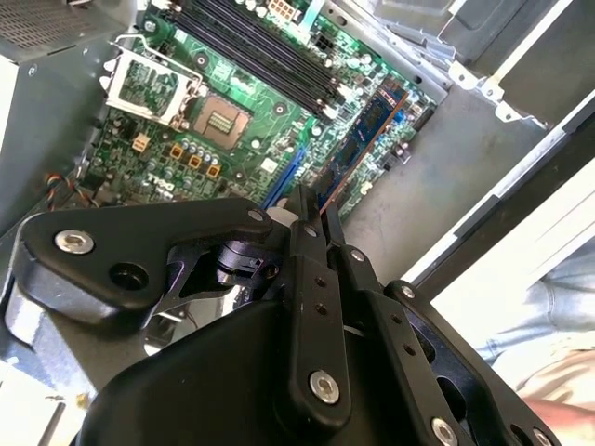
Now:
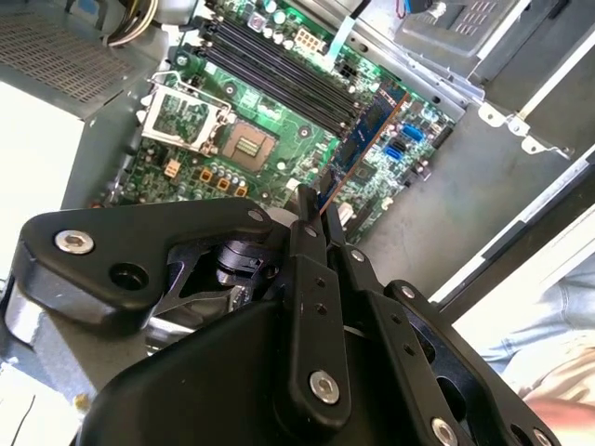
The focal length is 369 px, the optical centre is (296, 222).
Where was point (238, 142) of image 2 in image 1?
[210, 117]
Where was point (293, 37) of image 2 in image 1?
[266, 4]
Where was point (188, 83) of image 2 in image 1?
[156, 50]
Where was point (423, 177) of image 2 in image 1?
[403, 161]
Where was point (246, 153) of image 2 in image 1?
[219, 130]
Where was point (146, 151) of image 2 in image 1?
[113, 123]
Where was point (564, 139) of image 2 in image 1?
[544, 113]
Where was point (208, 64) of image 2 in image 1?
[178, 31]
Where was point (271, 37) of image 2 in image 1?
[244, 3]
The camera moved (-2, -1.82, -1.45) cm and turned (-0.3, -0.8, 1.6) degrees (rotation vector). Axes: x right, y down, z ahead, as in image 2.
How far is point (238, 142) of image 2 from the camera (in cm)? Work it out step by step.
In image 1: (210, 117)
Lens distortion: small
Without the rotation = (210, 117) rotated by (0.3, 0.8, -1.6) degrees = (212, 118)
Parallax in x = 212 - 238 = -26 px
Pixels from centre = 212 - 296 = -84 px
Depth = (focal length × move right - pixels from centre × move ahead) / parallax = (369 × (-2) - (-84) × (-1.45)) / (-26) = (-738 - 121.8) / (-26) = -859.8 / (-26) = 33.1 cm
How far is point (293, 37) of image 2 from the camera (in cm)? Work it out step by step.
In image 1: (266, 4)
Lens distortion: small
Without the rotation = (266, 4) rotated by (0.3, 0.8, -1.6) degrees = (265, 2)
Parallax in y = 2 - 37 = -35 px
Pixels from centre = 2 - 222 = -220 px
Depth = (focal length × move down - pixels from centre × move ahead) / parallax = (369 × (-1.82) - (-220) × (-1.45)) / (-35) = (-671.58 - 319) / (-35) = -990.58 / (-35) = 28.3 cm
